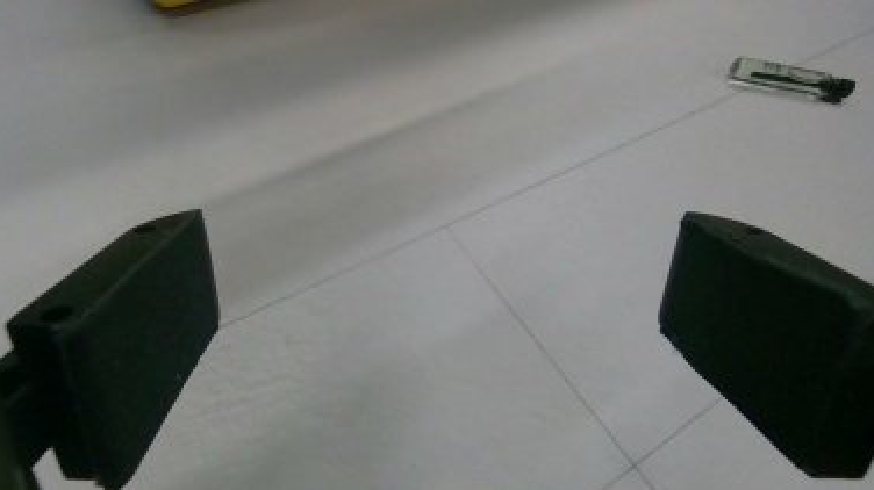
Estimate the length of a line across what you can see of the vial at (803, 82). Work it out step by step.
Real size: about 5.3 cm
Opposite edges: (731, 68), (852, 92)
Apparent size = sqrt((852 - 731)^2 + (92 - 68)^2) = 123 px
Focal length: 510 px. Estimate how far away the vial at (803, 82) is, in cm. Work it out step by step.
Distance = focal length * real size / apparent size = 510 * 5.3 / 123 = 22.0 cm
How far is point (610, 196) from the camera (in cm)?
18.8
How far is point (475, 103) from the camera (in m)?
0.209
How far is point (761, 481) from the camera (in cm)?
13.7
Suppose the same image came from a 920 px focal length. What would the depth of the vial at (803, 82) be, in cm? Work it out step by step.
Distance = focal length * real size / apparent size = 920 * 5.3 / 123 = 39.6 cm
